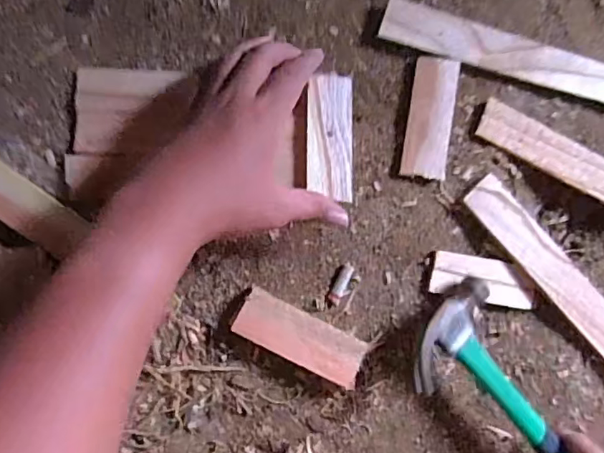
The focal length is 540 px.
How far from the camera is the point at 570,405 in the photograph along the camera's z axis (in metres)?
0.455

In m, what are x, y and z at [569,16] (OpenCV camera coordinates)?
(0.234, -0.184, 0.479)

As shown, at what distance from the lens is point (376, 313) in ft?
1.446

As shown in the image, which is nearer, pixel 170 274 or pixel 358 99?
pixel 170 274

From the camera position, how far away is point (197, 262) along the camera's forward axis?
1.416 ft

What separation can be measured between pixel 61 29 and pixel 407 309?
1.156 ft

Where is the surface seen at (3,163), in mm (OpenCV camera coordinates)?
(-227, -48, 412)

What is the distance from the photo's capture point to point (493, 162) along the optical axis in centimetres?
46.0

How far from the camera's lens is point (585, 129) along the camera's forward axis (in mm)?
471

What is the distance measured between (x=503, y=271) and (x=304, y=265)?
0.541ft

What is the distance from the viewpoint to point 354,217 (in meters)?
0.443

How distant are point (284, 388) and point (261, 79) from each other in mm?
236

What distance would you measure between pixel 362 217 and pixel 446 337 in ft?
0.373

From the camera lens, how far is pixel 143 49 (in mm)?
437

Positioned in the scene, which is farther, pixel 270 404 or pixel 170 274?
pixel 270 404

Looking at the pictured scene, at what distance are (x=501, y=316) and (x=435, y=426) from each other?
10.6 centimetres

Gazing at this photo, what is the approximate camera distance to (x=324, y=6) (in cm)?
45.9

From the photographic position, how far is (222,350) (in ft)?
1.388

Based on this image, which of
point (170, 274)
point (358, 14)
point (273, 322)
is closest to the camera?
point (170, 274)

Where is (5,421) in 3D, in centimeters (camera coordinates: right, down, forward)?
(-13.0, 8.5, 23.8)

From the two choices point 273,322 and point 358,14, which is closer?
point 273,322

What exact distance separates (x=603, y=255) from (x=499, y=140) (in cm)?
14.0

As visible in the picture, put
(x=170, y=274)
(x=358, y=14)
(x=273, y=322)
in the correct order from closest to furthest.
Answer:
1. (x=170, y=274)
2. (x=273, y=322)
3. (x=358, y=14)
